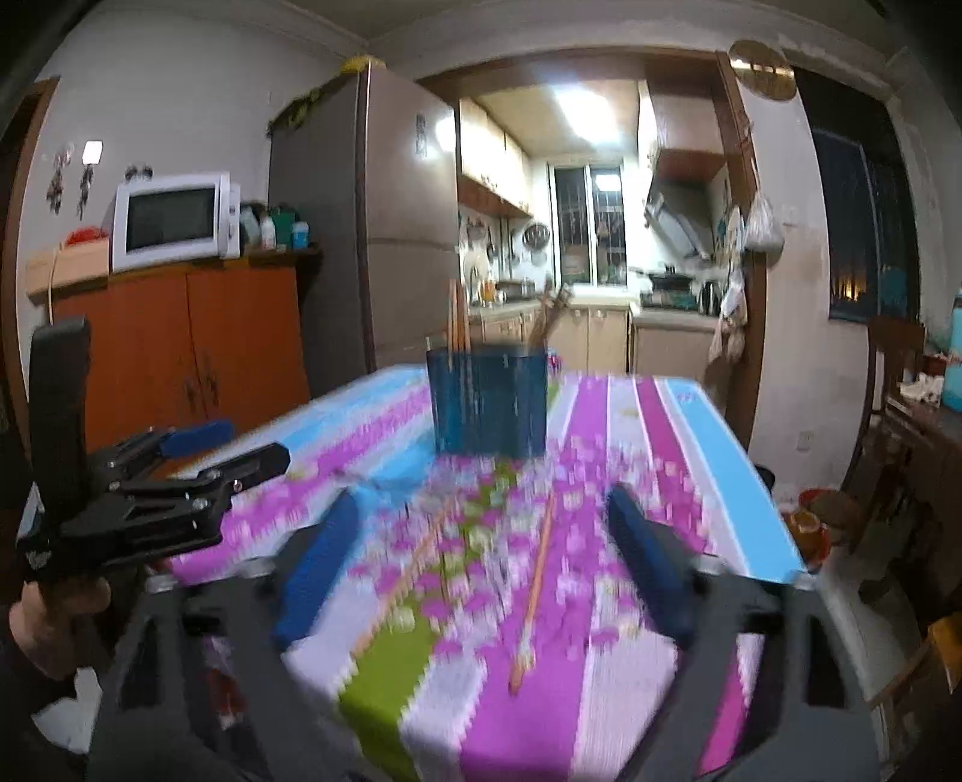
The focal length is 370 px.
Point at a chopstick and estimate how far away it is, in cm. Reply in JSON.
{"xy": [536, 578], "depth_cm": 25.9}
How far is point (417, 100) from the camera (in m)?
1.049
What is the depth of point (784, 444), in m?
1.253
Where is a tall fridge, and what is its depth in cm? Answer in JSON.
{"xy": [361, 241], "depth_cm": 101.5}
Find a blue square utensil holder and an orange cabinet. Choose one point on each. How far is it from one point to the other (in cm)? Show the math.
Blue square utensil holder: pixel (490, 403), depth ~ 42.7 cm
Orange cabinet: pixel (181, 361), depth ~ 71.7 cm
Offset across the image ~ 79.8 cm
Depth offset = 71.7 - 42.7 = 29.0 cm
Distance = sqrt(offset across the image**2 + depth offset**2) = sqrt(79.8**2 + 29.0**2) = 84.9 cm
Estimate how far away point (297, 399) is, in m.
1.124
